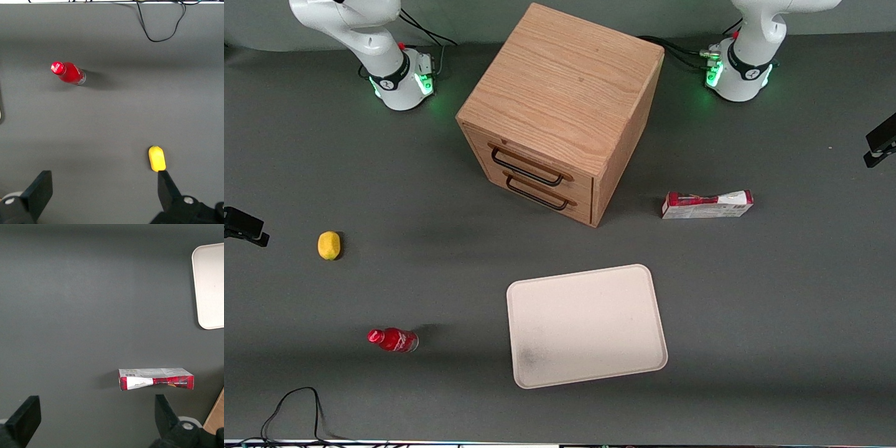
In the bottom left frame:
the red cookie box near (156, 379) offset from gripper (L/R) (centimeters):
14.2 to the right
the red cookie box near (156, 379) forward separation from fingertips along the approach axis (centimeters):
37.1
